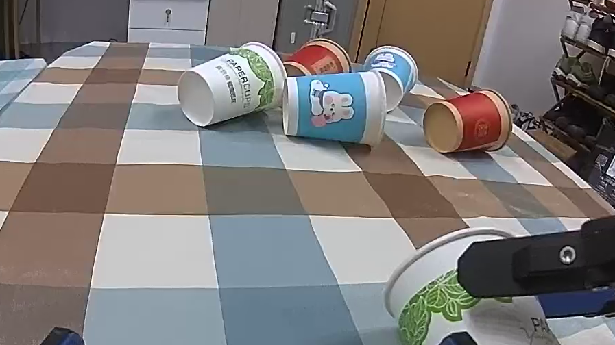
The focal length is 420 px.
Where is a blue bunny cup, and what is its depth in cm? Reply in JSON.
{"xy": [322, 107], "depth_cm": 35.3}
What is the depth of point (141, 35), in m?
1.686
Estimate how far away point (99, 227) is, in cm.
24.0
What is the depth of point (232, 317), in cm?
19.9
